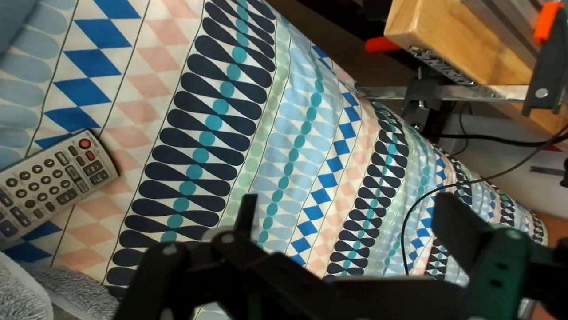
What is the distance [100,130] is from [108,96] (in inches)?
1.22

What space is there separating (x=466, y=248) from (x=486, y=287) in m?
0.054

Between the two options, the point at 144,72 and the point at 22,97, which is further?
the point at 144,72

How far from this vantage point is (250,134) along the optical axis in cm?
36.5

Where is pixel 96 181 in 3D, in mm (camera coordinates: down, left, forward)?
(17, 167, 286)

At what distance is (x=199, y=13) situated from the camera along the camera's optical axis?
30.6cm

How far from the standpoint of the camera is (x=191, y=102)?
12.65 inches

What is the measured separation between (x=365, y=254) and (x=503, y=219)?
540 millimetres

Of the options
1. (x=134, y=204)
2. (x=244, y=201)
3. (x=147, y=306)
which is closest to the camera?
(x=147, y=306)

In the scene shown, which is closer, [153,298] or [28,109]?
[153,298]

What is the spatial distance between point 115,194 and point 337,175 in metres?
0.282

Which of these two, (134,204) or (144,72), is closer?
(144,72)

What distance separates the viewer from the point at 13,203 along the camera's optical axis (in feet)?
0.819

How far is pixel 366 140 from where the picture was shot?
19.09 inches

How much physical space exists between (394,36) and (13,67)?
11.81 inches

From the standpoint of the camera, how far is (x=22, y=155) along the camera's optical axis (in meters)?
0.258

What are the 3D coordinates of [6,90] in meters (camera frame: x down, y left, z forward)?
(-0.052, 0.202, 0.236)

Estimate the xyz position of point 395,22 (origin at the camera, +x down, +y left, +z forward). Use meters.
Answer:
(-0.122, -0.095, 0.282)

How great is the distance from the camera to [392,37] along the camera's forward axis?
291 mm

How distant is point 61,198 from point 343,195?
13.63 inches

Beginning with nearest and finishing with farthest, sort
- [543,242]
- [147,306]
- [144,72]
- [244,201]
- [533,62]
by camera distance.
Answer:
1. [147,306]
2. [244,201]
3. [144,72]
4. [533,62]
5. [543,242]

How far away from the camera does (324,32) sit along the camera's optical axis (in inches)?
42.80

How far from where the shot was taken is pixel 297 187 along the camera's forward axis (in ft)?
1.431
